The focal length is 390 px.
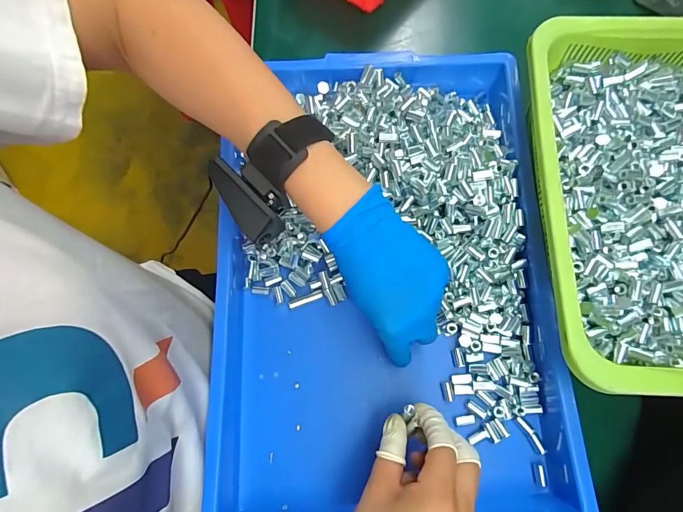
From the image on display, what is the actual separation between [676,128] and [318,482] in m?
0.441

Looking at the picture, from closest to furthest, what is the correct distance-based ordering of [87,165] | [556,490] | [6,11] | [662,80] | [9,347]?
[9,347], [6,11], [556,490], [662,80], [87,165]

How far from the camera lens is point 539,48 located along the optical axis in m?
0.336

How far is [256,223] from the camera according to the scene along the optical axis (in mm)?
287

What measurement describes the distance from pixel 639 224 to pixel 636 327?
86 millimetres

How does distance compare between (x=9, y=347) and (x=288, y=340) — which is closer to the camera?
(x=9, y=347)

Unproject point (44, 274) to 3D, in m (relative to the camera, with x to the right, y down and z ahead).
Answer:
(-0.146, 0.010, 0.199)

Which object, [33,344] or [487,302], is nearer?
[33,344]

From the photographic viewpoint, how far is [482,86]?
0.410 meters

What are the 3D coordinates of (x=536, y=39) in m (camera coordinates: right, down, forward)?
(0.171, -0.189, 0.336)

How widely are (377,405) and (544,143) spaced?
26.8cm

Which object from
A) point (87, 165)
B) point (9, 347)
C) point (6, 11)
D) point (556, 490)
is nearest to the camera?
point (9, 347)

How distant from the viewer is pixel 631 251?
304mm

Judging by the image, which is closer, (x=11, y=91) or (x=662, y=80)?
(x=11, y=91)

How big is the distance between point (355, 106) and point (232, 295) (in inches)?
8.28

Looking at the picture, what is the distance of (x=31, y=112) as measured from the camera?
22.9 cm

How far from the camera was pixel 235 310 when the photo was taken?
36.3 cm

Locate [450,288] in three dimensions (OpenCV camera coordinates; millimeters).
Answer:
(101, 30, 348)

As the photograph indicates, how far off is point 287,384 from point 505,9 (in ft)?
1.745

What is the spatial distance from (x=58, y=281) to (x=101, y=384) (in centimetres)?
5.7

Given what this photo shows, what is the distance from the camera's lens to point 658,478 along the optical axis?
0.308m

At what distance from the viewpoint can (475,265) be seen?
13.33 inches

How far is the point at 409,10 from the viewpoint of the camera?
0.488m
